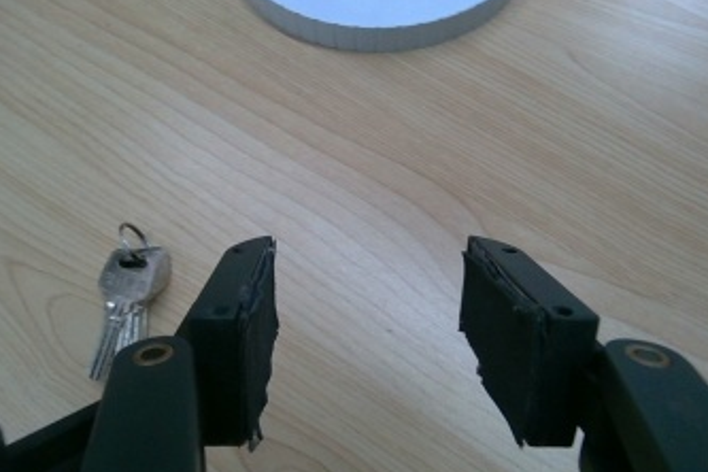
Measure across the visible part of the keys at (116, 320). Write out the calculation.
Physical size ≈ 5.7 cm
Edges: (93, 379), (148, 245)
Size in the image = √((148 − 93)² + (379 − 245)²) = 145 px
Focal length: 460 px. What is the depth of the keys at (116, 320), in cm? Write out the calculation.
Depth = focal length × physical size ÷ size in the image = 460 × 5.7 ÷ 145 = 18.1 cm
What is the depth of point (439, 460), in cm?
16.5
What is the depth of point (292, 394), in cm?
17.6
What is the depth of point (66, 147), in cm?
22.2
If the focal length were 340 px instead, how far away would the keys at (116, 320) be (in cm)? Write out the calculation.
Depth = focal length × physical size ÷ size in the image = 340 × 5.7 ÷ 145 = 13.4 cm
